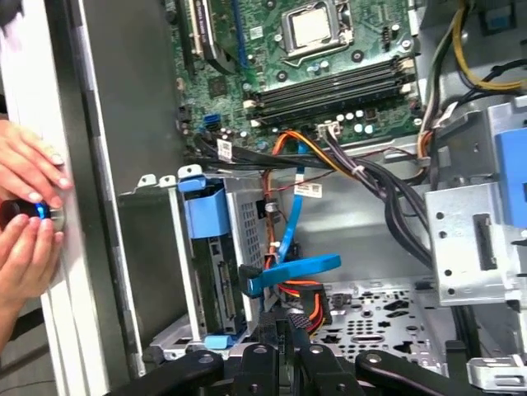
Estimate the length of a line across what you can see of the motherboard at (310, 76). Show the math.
Physical size ≈ 25.0 cm
Endpoints: (176, 76), (416, 76)
Size in pixels = 416 − 176 = 240 px
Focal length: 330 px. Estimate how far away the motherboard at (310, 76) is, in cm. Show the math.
Distance from the camera = focal length × physical size ÷ size in pixels = 330 × 25.0 ÷ 240 = 34.4 cm
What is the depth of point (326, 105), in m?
0.295
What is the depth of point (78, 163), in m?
0.222
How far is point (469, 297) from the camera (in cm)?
16.8
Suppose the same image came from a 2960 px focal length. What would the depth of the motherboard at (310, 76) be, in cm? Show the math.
Distance from the camera = focal length × physical size ÷ size in pixels = 2960 × 25.0 ÷ 240 = 308.3 cm
